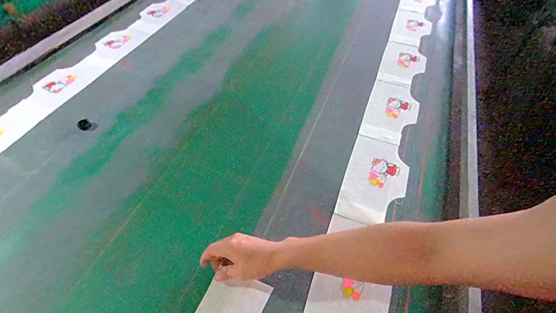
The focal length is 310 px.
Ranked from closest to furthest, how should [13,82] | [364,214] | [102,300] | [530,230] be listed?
[530,230]
[364,214]
[102,300]
[13,82]

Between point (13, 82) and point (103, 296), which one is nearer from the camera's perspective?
point (103, 296)

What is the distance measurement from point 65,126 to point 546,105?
0.897 meters

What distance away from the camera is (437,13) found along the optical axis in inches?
47.82

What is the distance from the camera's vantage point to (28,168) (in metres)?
0.721

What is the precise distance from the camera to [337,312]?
1.771 ft

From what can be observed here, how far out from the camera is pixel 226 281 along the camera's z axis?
54.9 cm

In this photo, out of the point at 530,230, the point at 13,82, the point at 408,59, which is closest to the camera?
the point at 530,230

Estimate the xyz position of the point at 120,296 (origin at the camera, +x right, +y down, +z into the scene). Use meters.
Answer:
(-0.383, 0.339, 0.764)

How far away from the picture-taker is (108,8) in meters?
1.213

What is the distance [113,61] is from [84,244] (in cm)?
53.4

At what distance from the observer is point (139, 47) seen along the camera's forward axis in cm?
99.2

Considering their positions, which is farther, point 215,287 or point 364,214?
point 364,214

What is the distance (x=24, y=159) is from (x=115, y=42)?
0.470 m

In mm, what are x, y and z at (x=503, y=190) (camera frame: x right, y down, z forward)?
(288, 43, 402)

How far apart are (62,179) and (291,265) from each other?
1.991ft

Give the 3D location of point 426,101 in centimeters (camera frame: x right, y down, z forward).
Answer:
(40.4, -14.8, 85.5)

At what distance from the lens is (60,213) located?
74.7 centimetres

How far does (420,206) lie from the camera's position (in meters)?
0.666

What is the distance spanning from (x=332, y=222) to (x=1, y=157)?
2.442 ft

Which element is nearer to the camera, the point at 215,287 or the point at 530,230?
the point at 530,230

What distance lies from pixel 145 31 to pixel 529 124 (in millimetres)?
1073

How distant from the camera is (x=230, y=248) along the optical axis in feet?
1.698
